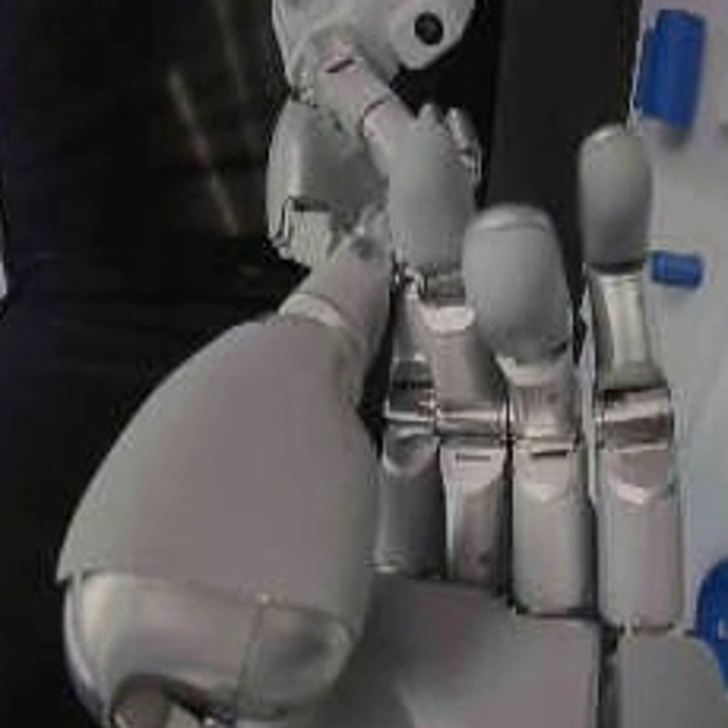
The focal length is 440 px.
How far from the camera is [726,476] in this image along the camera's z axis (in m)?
0.194

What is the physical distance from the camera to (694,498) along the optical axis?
22.1 centimetres

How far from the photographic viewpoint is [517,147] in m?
0.525

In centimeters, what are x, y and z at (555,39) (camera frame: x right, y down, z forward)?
(21.5, -28.9, 39.8)

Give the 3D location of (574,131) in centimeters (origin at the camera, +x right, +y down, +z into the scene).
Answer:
(21.3, -18.6, 37.8)

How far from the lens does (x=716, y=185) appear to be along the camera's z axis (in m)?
0.194

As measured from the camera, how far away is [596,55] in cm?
32.4

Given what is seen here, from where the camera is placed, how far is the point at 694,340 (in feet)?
0.694

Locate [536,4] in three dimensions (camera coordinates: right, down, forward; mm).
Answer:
(215, -356, 434)

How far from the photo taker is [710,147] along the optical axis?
0.195m

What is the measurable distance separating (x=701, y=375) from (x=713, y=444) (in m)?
0.035

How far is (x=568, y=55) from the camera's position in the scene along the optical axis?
0.375 m

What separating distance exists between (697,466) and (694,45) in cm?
20.9

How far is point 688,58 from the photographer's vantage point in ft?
0.614
